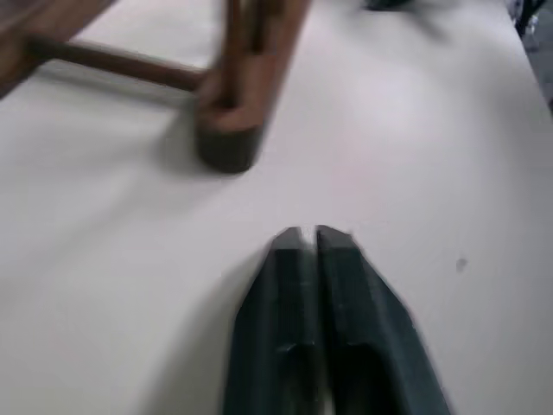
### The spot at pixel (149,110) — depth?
137 mm

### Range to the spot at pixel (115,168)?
119 mm

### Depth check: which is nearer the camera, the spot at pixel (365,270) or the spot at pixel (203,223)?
The spot at pixel (365,270)

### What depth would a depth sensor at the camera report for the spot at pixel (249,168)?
127 mm

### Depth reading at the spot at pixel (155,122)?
134 mm

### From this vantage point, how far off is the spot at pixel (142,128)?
131 mm

